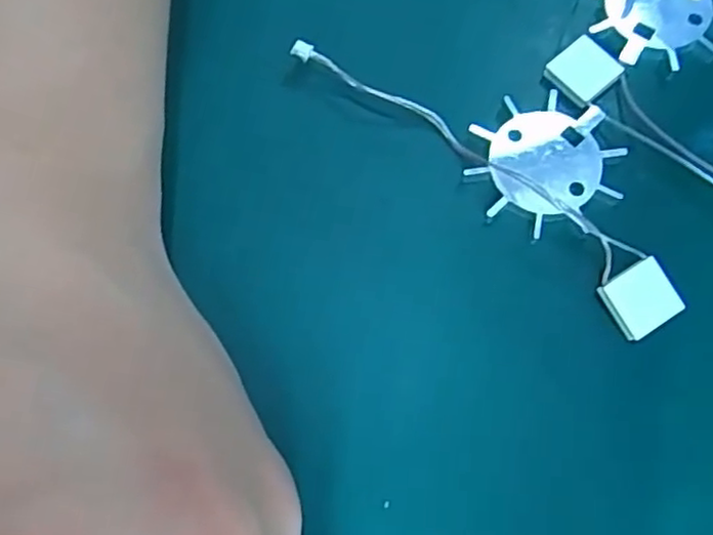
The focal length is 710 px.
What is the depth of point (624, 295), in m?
0.183
